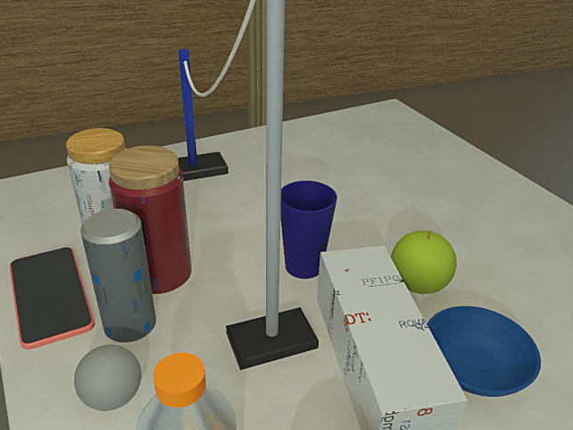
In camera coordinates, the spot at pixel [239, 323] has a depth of 571 mm.
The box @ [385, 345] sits 479 mm from the camera.
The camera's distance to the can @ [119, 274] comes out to 511 mm.
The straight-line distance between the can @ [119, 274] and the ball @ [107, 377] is 92 mm.
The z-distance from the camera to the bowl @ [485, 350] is 562 mm.
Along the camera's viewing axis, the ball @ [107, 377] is 470 mm out.
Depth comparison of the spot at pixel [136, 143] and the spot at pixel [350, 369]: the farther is the spot at pixel [136, 143].
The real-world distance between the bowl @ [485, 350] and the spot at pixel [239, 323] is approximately 253 mm.
